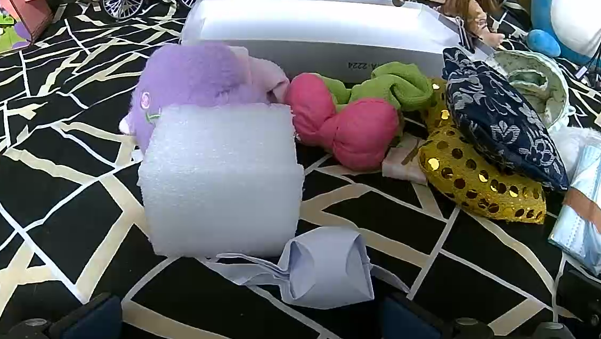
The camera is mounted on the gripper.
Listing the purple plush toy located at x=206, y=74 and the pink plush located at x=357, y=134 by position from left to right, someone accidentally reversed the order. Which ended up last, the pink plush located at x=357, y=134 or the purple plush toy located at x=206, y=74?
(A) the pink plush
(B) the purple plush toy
(B) the purple plush toy
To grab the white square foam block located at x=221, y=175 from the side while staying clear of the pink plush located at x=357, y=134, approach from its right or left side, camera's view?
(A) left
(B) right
(A) left
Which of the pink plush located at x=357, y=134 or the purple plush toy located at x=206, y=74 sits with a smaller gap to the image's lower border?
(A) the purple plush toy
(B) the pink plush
(B) the pink plush
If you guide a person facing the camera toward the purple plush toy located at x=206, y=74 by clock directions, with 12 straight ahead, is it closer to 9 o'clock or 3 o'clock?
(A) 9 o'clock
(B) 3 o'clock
(B) 3 o'clock
